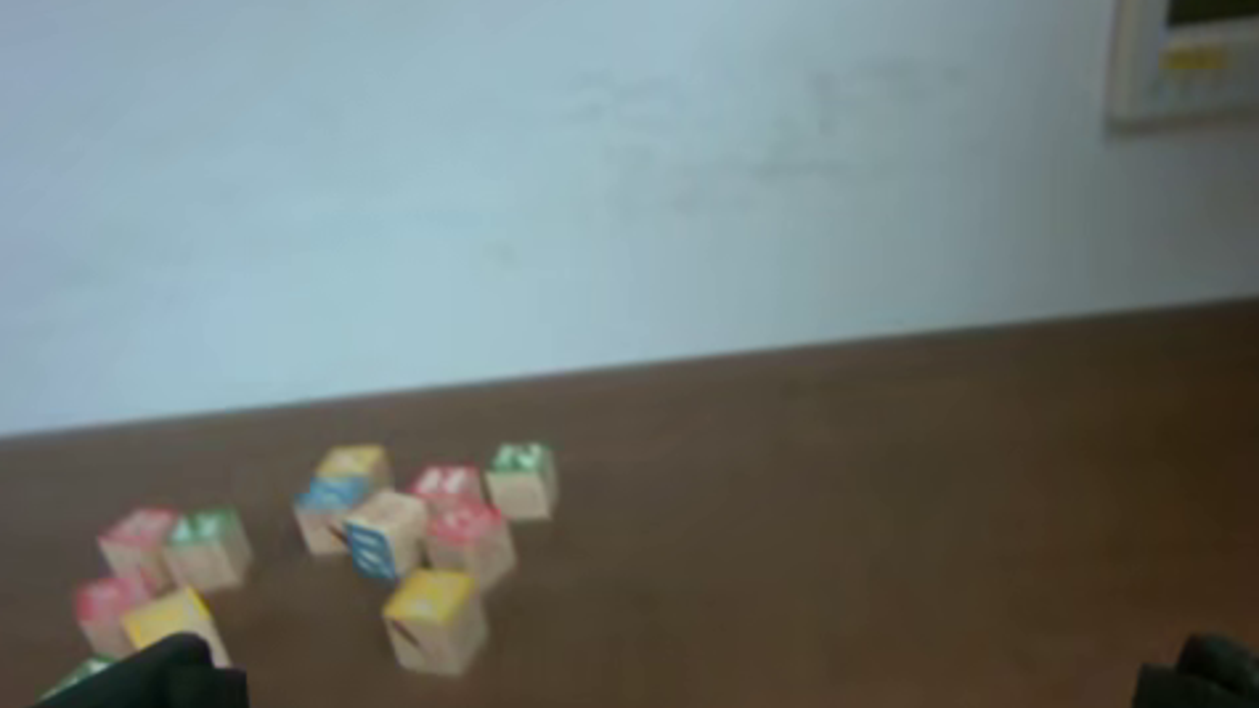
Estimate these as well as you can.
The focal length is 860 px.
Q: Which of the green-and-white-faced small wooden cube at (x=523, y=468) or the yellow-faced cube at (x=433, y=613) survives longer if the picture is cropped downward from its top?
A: the yellow-faced cube
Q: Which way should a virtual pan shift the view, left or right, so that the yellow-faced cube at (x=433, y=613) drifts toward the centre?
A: left
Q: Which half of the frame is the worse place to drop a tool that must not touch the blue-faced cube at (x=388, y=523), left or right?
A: left
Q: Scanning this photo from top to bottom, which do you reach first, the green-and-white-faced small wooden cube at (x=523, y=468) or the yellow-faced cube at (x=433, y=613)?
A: the green-and-white-faced small wooden cube
